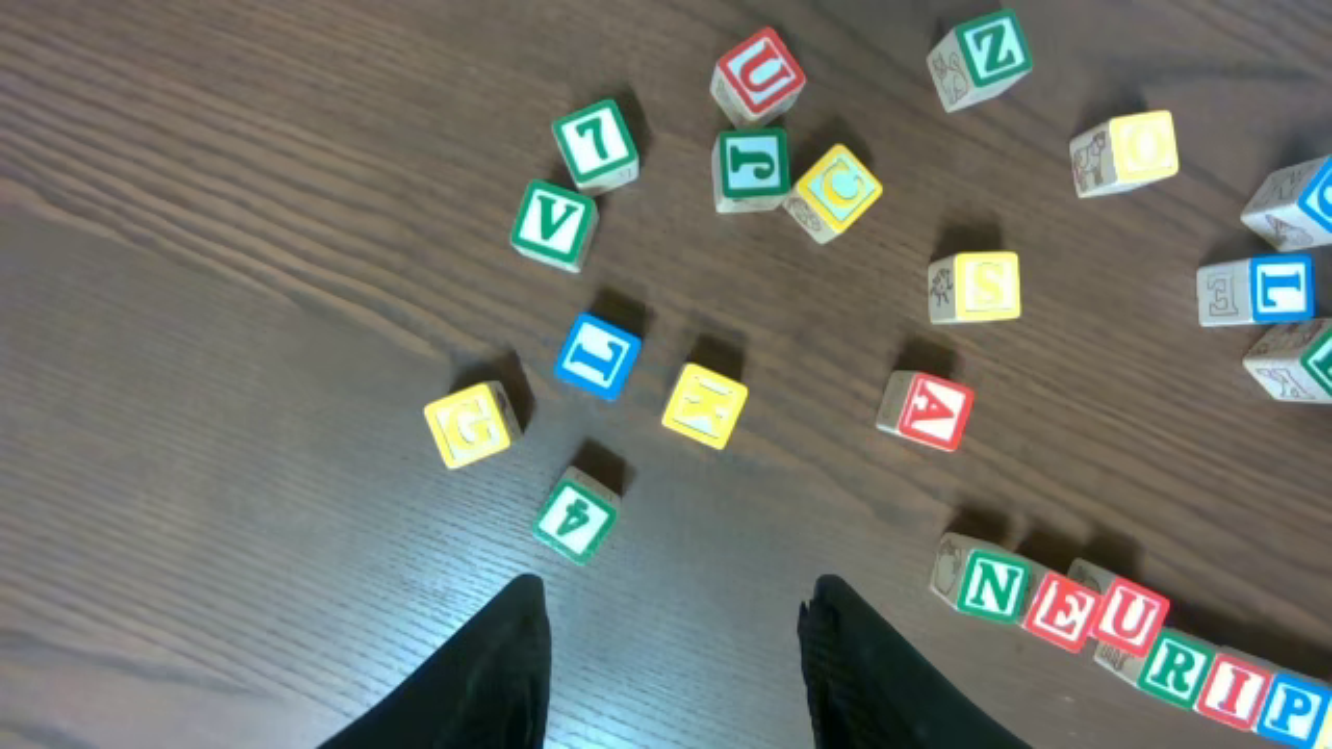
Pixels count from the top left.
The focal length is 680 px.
Please work out how wide the red-faced cube at pixel (x=1066, y=604) is.
1: 2.9 centimeters 2: 5.6 centimeters
1

Grasp planning: width of the yellow cube at pixel (x=710, y=396)?
1: 12.1 centimeters 2: 6.2 centimeters 3: 3.1 centimeters 4: 1.6 centimeters
3

Tell me how far into the scene the yellow cube at pixel (x=710, y=396) sits, measured from the camera.
1: 29.9 centimeters 2: 100.4 centimeters 3: 16.3 centimeters 4: 54.8 centimeters
1

Determine the distance from the yellow cube at pixel (x=710, y=396) to the red-faced cube at pixel (x=1066, y=604).
1: 33.5 centimeters 2: 19.0 centimeters 3: 59.1 centimeters 4: 104.1 centimeters
2

